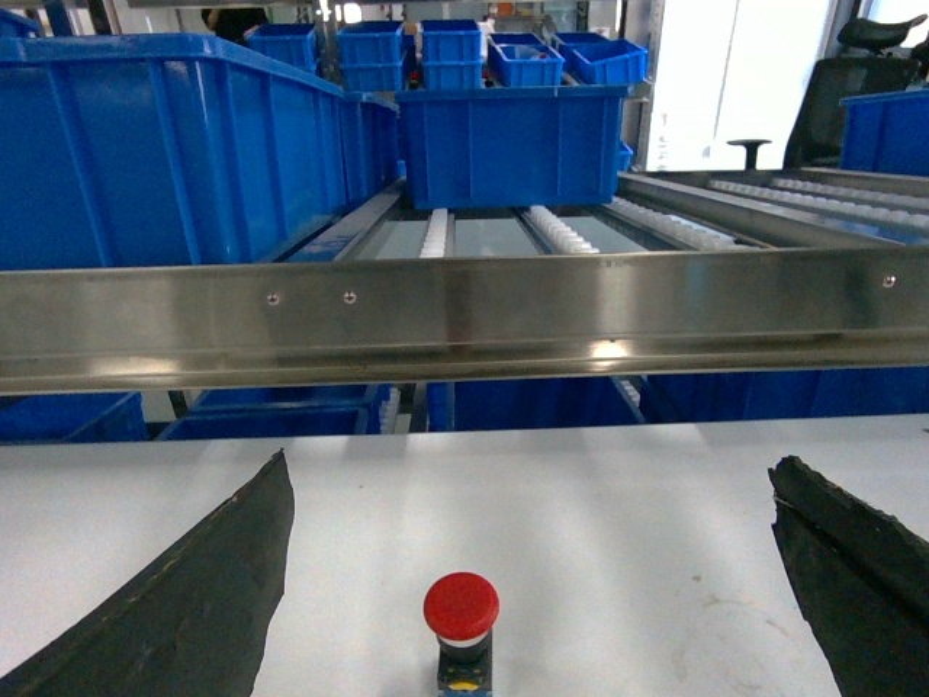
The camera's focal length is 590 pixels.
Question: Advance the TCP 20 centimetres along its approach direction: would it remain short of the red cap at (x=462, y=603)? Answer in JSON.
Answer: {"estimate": false}

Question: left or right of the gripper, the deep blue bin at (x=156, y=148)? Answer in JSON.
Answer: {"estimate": "left"}

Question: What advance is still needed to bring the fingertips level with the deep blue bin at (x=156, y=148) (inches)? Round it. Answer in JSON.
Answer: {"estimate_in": 14}

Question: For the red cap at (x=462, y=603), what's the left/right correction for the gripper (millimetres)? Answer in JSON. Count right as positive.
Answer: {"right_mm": -17}

